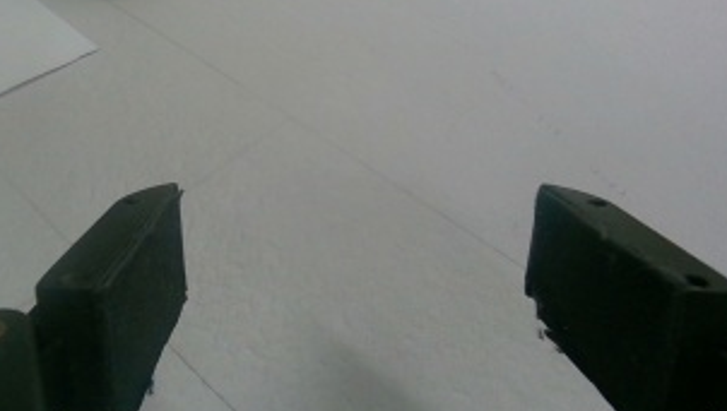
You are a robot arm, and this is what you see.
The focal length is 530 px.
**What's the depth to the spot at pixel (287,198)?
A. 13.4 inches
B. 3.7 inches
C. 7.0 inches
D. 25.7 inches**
C.

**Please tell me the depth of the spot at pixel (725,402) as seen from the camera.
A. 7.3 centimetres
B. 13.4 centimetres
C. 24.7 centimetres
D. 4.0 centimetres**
A.

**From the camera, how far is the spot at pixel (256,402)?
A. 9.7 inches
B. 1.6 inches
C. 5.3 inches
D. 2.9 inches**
C.

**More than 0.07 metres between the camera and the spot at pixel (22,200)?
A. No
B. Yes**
B.

